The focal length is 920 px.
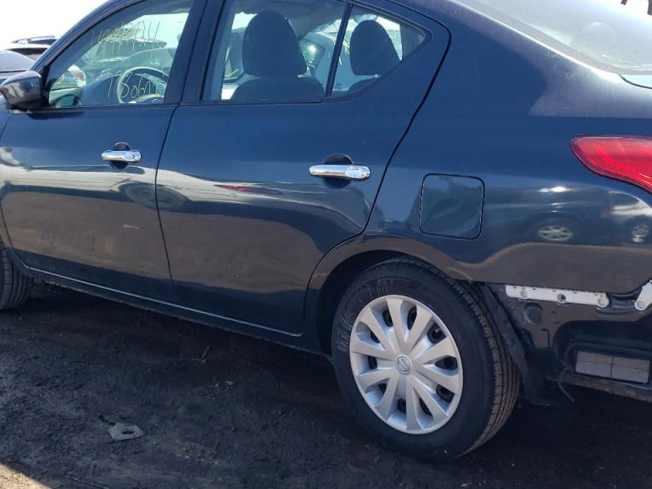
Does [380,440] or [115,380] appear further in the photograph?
[115,380]

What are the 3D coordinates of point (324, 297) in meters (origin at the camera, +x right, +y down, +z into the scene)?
(-0.01, 0.21, 3.60)

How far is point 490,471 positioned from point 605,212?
1.14 meters

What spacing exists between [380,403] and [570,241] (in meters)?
1.06

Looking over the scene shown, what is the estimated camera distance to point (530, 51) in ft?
10.1

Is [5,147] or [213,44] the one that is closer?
[213,44]

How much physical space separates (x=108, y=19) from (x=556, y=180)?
2.65 meters

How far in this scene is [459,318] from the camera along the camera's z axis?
10.2 ft

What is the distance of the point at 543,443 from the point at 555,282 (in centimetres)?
96

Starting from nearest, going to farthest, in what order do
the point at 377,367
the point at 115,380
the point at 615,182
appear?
the point at 615,182 < the point at 377,367 < the point at 115,380

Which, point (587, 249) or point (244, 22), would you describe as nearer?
point (587, 249)

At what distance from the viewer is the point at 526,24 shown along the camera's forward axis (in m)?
3.28

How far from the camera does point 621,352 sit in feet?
9.22

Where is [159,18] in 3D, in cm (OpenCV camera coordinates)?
(-75, -103, 433)

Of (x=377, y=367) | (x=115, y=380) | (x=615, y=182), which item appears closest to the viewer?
(x=615, y=182)

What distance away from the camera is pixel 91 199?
439 cm

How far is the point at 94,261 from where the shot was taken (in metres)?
4.53

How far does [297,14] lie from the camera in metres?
3.78

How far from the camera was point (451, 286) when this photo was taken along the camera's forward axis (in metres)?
3.15

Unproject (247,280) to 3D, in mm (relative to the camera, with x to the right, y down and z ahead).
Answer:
(-321, 151, 3798)

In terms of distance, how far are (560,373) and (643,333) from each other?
1.09 feet

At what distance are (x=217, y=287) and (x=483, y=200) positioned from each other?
1.40 meters

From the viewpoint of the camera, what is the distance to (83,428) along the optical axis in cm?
386
